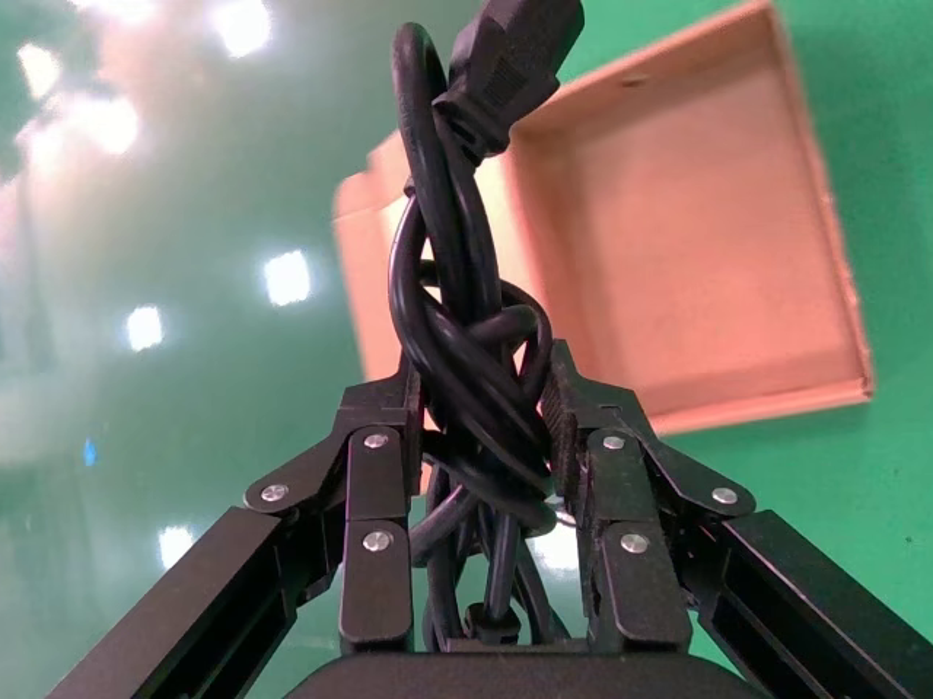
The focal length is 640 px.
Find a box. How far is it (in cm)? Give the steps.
Pixel: (690, 232)
Edge pixels: (621, 59), (715, 424)
Apparent span = √((715 - 621)² + (424 - 59)²) = 377 px
Physical span ≈ 23.3 cm
Depth = focal length × physical span / apparent span = 640 × 23.3 / 377 = 39.6 cm
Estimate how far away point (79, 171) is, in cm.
78.2
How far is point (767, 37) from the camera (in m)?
0.363
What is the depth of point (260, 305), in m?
0.642
